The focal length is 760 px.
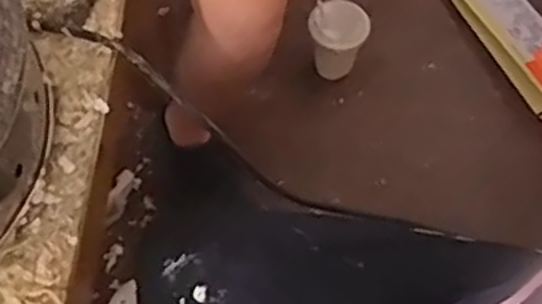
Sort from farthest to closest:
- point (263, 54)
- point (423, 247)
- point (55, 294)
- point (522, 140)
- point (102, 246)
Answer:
point (522, 140) > point (102, 246) > point (263, 54) > point (55, 294) > point (423, 247)

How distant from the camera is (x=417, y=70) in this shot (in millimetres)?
1308

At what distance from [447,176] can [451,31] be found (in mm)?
283

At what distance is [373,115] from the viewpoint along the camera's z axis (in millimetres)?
1277

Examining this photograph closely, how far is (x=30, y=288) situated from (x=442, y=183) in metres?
0.767

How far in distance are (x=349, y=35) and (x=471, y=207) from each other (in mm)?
338

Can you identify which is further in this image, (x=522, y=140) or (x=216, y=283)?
(x=522, y=140)

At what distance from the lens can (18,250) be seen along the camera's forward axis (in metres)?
0.645

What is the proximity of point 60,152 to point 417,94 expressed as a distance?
2.495 ft

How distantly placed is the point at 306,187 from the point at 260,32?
1.491 feet

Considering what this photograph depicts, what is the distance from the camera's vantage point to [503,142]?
1.259 m

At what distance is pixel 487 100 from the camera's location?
4.225 ft

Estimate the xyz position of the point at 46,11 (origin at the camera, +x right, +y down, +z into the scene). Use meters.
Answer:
(-0.217, -0.136, 0.737)

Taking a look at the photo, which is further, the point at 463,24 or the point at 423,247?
the point at 463,24

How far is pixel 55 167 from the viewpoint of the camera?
678 mm

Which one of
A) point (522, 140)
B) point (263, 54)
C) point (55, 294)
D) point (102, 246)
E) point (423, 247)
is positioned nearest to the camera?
point (423, 247)

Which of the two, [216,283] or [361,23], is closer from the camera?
[216,283]

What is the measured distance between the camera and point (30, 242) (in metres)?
0.649

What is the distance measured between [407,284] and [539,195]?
0.751 metres

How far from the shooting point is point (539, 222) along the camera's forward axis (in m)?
1.185

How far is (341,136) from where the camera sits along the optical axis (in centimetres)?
125.3

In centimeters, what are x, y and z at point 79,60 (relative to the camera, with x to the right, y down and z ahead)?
(-18.2, -8.7, 72.4)

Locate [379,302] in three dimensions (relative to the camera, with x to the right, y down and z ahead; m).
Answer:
(0.076, 0.104, 0.528)
